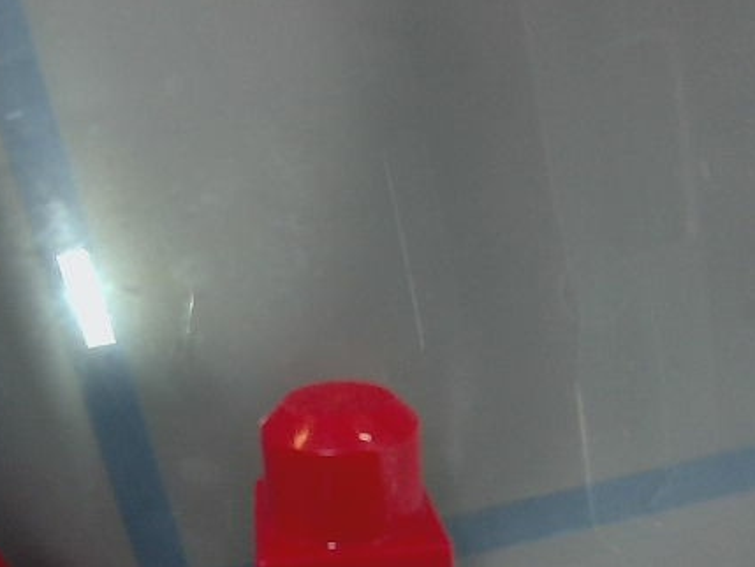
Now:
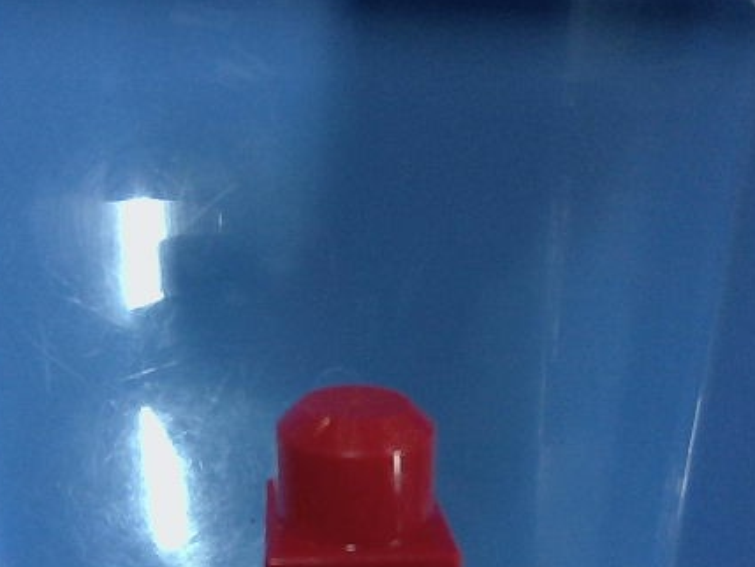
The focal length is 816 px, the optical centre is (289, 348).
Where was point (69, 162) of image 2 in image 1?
out of view
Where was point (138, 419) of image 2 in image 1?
out of view
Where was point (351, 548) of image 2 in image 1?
moved
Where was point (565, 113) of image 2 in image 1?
out of view
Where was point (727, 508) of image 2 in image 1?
out of view
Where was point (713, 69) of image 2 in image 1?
out of view
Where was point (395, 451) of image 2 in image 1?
moved
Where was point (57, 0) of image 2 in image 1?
out of view
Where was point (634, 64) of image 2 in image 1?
out of view
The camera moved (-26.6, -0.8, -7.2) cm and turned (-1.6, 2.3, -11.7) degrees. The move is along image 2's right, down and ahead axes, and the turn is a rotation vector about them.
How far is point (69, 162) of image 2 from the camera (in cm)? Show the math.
Same point in image 1: out of view, so can't triangulate
Estimated depth ≈ 20.1 cm
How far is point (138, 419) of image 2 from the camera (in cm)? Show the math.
Same point in image 1: out of view, so can't triangulate
Estimated depth ≈ 22.1 cm
